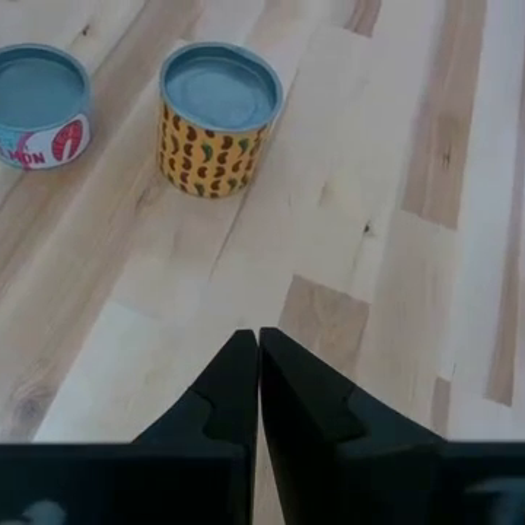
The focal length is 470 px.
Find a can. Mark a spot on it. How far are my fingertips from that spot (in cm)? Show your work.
Where the fingertips would meet: pixel (256, 349), depth ~ 11.0 cm
Can: pixel (28, 79), depth ~ 26.5 cm
Ahead = object depth - fingertip depth = 26.5 - 11.0 = 15.5 cm
Right of the fingertips ~ -11.4 cm
Down from the fingertips ~ -12.5 cm
Distance = sqrt(ahead**2 + right**2 + down**2) = sqrt(15.5**2 + (-11.4)**2 + (-12.5)**2) = 22.9 cm
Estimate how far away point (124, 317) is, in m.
0.247
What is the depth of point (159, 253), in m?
0.265
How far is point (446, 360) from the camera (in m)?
0.263
